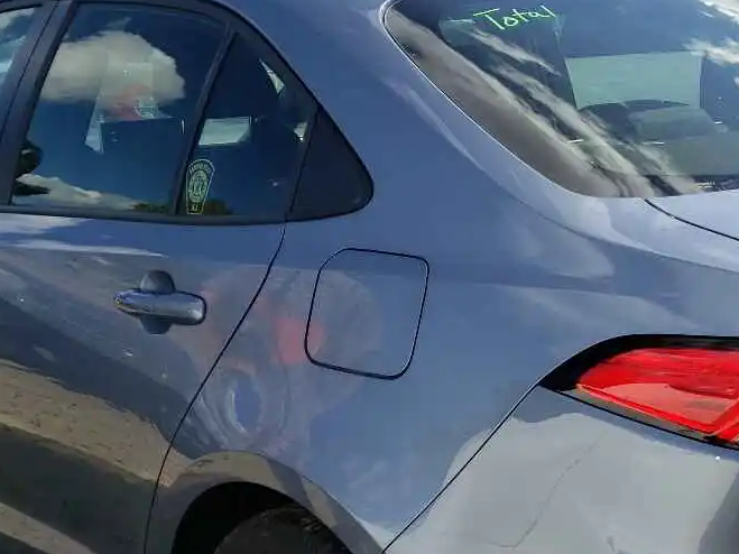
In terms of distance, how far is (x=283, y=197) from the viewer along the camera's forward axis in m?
2.45

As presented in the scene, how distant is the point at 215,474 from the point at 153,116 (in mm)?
803

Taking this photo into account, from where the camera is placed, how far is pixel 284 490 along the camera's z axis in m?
2.27

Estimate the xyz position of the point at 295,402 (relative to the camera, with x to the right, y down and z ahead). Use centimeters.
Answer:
(-12, 20, 225)

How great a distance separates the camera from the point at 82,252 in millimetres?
2825

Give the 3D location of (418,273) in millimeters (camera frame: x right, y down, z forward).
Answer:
(75, -5, 2125)

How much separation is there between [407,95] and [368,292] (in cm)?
34

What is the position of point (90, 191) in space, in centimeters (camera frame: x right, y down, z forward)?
(-56, -17, 294)

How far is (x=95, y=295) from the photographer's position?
2758mm

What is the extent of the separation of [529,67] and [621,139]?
0.25 m

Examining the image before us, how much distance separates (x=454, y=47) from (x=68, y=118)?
103 centimetres

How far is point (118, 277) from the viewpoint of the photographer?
2.71m

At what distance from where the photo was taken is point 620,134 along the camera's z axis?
224 cm

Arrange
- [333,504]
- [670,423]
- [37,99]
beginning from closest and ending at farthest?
[670,423]
[333,504]
[37,99]

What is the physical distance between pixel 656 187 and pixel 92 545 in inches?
57.0

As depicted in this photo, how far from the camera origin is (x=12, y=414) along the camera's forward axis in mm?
3036

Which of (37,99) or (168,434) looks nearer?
(168,434)

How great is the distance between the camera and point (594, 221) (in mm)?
1961

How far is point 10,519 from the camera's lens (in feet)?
10.4

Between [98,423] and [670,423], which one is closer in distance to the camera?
[670,423]

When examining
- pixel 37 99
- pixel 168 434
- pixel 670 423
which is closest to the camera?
pixel 670 423

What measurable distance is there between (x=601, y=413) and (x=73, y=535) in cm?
149

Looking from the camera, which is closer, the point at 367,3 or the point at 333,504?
the point at 333,504
